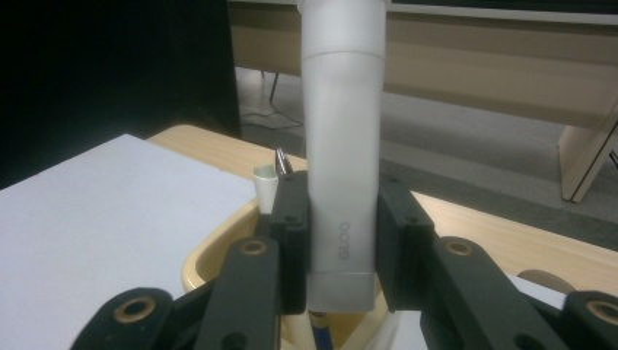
In camera coordinates, the white glue stick at (343, 146) has a depth of 8.7 centimeters.
The camera sees the surface at (467, 24) at a depth of 118.3 centimeters.
Looking through the camera, the surface at (572, 156) is about 141.1 centimeters away.
In this image, the depth of the surface at (190, 69) is roughly 129.8 centimeters.
Measured from the camera, the farther of the surface at (287, 212) and the surface at (110, 231) is the surface at (110, 231).
The image puts the surface at (567, 111) at a depth of 119.4 centimeters.
From the lens, the surface at (214, 115) is about 138.2 centimeters away.
